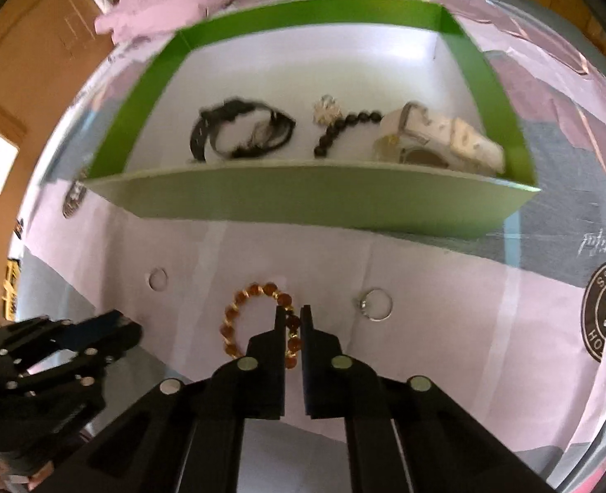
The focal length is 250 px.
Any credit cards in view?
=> Nope.
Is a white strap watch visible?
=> Yep.
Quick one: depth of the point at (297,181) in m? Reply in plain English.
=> I'd estimate 0.108 m.
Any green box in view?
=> Yep.
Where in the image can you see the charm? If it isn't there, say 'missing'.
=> (327,111)
